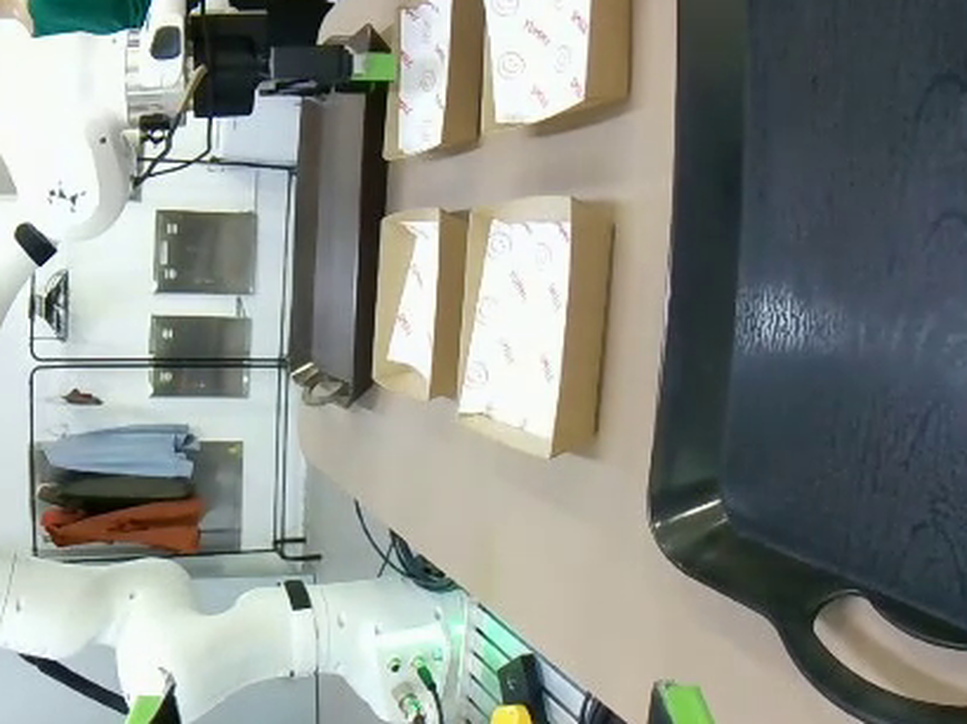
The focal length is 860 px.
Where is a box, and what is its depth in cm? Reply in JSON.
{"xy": [531, 321], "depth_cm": 49.0}
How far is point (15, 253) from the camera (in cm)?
67.2
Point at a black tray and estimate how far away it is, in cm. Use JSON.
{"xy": [904, 413], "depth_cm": 26.6}
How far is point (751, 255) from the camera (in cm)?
33.8
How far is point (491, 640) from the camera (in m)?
0.87
